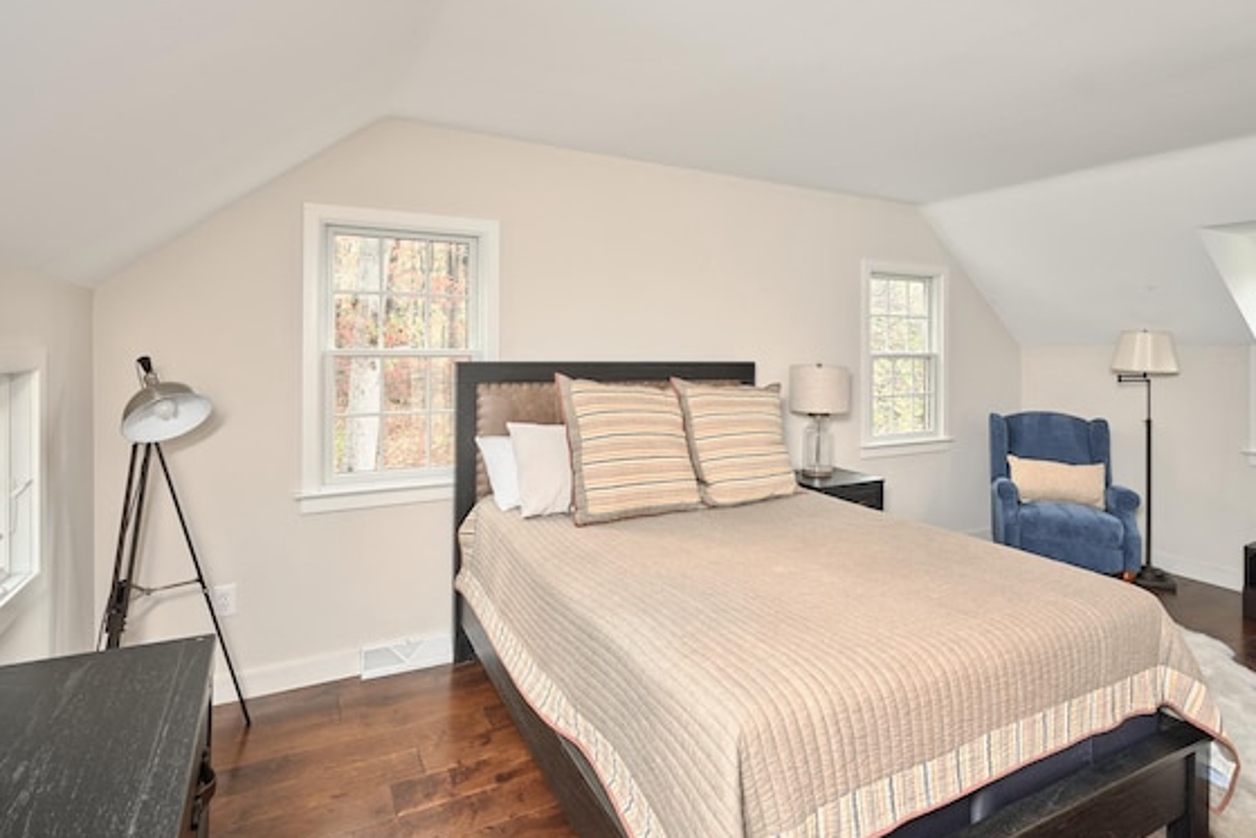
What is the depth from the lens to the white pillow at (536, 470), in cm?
280.5
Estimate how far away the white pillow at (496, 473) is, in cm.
294.7
